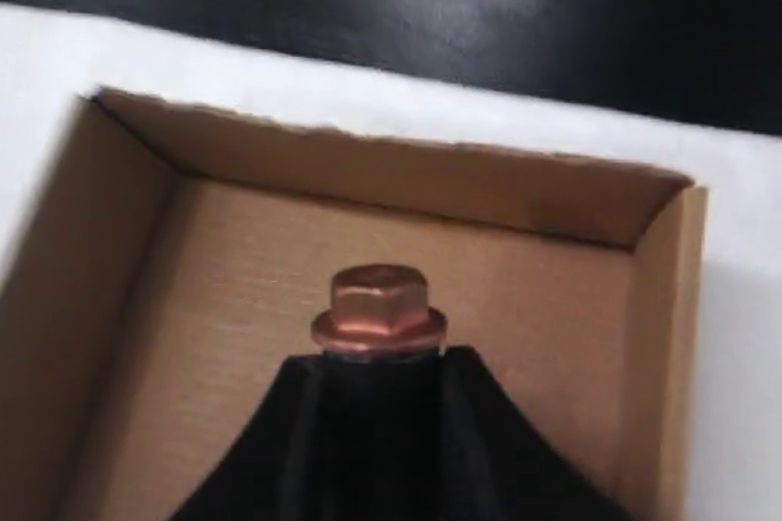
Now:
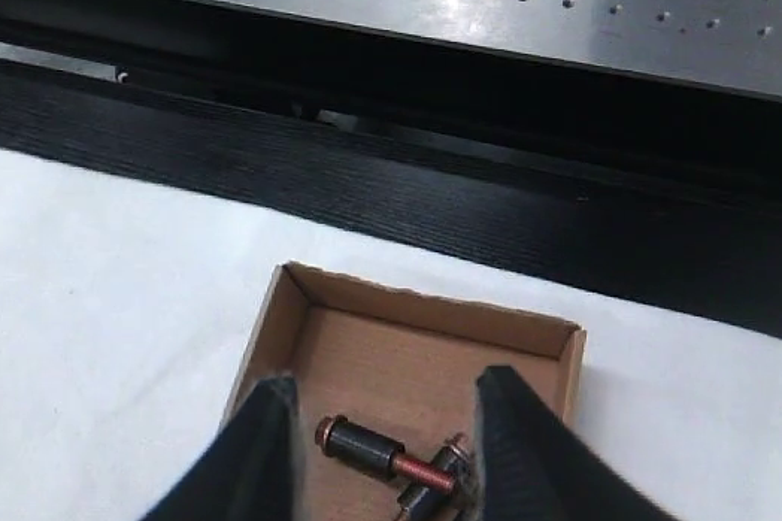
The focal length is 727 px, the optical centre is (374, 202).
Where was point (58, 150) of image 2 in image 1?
out of view
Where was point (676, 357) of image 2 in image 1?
out of view
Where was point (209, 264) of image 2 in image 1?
[8, 119]
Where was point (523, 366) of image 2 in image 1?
[561, 265]
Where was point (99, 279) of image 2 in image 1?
out of view
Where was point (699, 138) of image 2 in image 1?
out of view
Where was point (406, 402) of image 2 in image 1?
hidden
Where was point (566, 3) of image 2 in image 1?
out of view
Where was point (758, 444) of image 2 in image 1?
out of view
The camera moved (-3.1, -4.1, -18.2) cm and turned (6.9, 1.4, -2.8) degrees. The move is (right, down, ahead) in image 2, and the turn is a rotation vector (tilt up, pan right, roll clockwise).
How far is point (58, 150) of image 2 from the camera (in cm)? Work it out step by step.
Same point in image 1: out of view, so can't triangulate
Depth ≈ 48.2 cm
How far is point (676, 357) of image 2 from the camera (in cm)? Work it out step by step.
Same point in image 1: out of view, so can't triangulate
Depth ≈ 36.1 cm
